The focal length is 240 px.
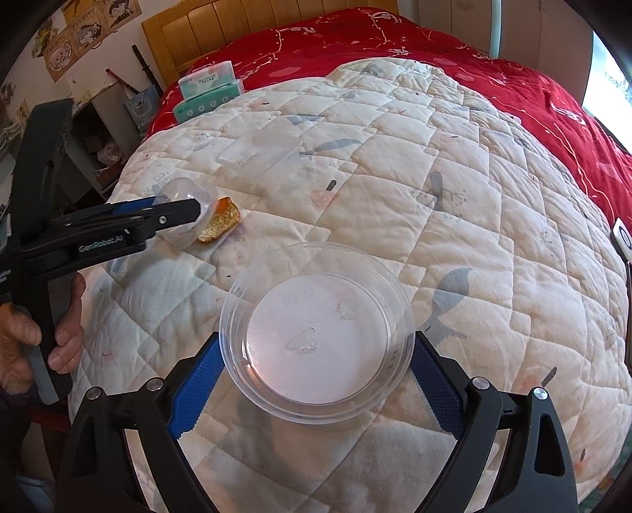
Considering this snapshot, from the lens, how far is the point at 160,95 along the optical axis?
1071 mm

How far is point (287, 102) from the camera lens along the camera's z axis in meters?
0.325

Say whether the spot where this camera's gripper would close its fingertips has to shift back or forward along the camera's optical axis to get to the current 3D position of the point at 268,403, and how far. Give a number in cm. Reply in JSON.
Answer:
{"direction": "back", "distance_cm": 2.3}

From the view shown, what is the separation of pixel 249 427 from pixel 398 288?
117mm

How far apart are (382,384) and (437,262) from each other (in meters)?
0.088

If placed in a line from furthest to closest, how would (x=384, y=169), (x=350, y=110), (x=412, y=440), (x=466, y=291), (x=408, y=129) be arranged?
(x=350, y=110) → (x=408, y=129) → (x=384, y=169) → (x=466, y=291) → (x=412, y=440)

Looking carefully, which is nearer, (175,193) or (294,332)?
(294,332)

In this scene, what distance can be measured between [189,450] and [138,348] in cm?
8.5

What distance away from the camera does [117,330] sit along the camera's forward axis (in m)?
0.149

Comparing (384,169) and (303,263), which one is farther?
(384,169)

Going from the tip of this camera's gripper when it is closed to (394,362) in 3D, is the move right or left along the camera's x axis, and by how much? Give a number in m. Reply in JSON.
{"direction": "right", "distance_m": 0.039}

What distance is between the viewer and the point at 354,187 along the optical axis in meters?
0.199

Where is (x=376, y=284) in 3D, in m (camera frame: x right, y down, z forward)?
(0.035, 0.009, 0.136)

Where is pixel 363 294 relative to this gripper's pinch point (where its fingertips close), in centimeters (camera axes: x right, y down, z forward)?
(2.6, -2.2, 0.5)

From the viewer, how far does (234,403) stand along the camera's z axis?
0.397 feet

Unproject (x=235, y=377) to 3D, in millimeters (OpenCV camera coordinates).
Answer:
(-41, 55, 110)

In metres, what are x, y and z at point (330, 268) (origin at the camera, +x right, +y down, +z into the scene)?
(0.009, 0.000, 0.146)

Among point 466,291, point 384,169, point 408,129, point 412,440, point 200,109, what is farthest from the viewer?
point 200,109

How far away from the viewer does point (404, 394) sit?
0.340 ft

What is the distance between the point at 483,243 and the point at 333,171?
0.146 m

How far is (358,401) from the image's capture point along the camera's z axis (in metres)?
0.105

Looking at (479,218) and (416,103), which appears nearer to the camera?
(479,218)

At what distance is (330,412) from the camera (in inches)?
4.05

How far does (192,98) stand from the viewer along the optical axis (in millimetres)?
375

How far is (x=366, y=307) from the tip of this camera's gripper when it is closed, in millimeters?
31

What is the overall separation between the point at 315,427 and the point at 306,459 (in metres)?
0.020

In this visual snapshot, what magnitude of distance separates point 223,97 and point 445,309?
0.538 m
